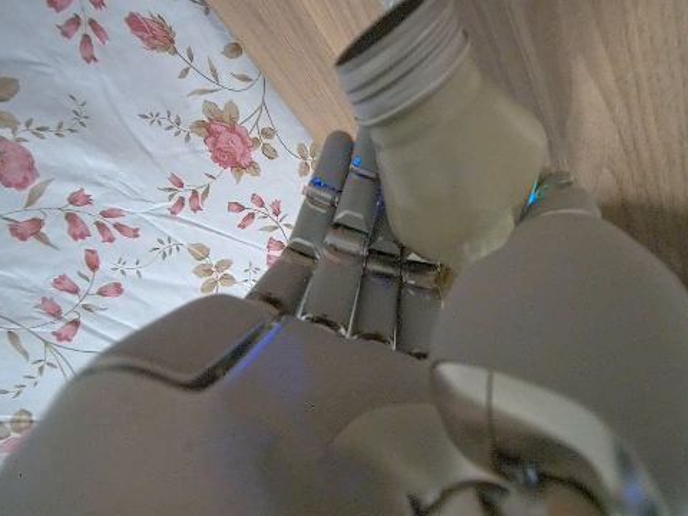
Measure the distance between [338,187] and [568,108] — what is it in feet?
0.517

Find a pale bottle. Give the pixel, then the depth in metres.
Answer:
(442, 136), 0.080 metres

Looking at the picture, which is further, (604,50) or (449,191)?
(604,50)

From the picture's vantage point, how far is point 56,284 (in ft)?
1.188

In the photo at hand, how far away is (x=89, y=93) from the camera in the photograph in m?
0.349

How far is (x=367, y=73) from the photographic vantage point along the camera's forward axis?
0.077 metres

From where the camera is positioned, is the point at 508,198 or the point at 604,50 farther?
the point at 604,50

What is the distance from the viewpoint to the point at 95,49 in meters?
0.345

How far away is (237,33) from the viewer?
36.3 centimetres

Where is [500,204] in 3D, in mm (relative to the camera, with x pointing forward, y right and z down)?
(84, 44, -14)

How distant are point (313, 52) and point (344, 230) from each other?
0.829ft

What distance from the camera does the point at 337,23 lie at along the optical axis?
25.4cm

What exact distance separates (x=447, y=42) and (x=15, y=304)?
1.483 feet

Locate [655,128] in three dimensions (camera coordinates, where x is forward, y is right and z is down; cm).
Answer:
(15.1, 16.5, -6.3)

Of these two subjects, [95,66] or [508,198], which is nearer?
[508,198]

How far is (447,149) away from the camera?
81 millimetres

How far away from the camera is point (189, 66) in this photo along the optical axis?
0.382 meters

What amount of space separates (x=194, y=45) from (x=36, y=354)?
347 mm
